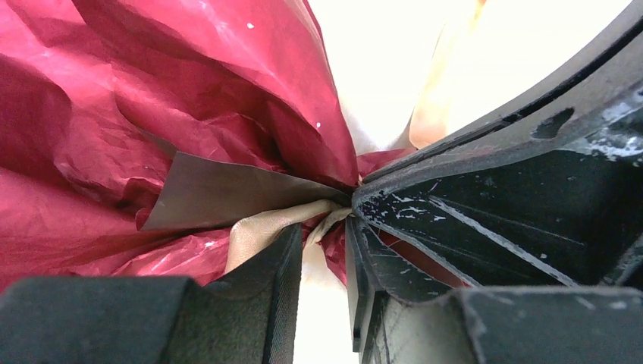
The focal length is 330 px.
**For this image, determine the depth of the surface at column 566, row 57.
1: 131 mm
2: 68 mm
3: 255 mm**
3: 255 mm

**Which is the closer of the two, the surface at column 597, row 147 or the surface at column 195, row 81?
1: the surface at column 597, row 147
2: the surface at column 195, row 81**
1: the surface at column 597, row 147

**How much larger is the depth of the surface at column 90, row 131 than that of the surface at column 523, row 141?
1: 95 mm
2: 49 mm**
2: 49 mm

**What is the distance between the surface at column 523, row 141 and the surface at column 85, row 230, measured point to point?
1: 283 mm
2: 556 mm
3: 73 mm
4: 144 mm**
4: 144 mm

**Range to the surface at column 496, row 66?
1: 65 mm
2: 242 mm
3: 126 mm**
2: 242 mm

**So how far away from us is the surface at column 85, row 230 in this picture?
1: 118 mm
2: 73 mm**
1: 118 mm

